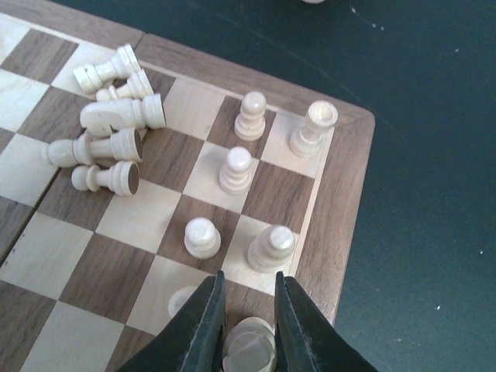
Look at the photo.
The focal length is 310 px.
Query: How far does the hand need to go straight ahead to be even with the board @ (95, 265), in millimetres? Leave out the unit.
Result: 31
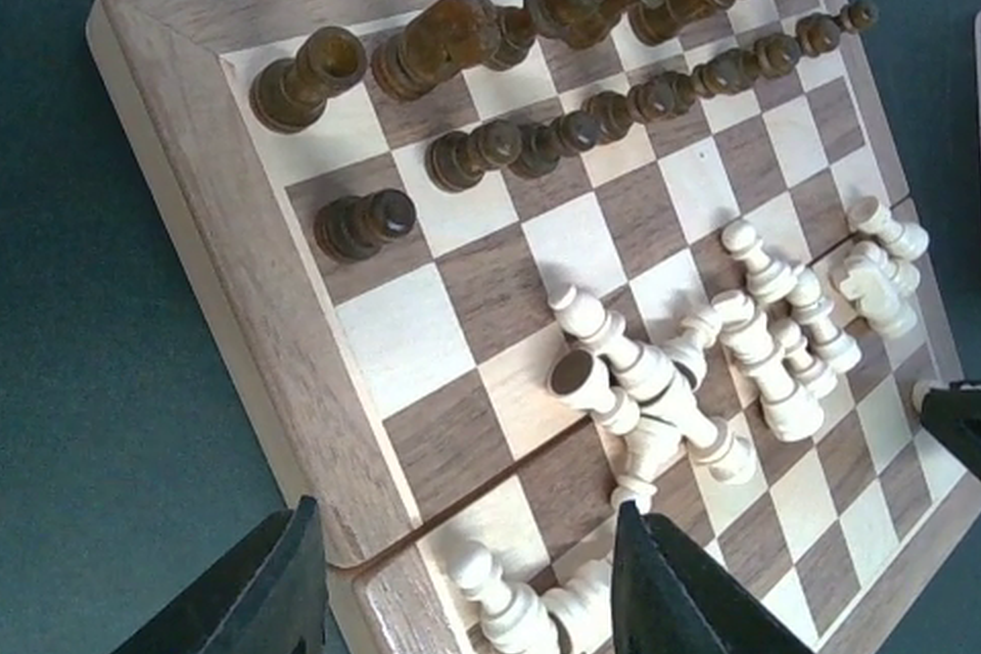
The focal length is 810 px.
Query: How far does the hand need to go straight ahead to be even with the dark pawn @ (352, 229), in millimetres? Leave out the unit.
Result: 93
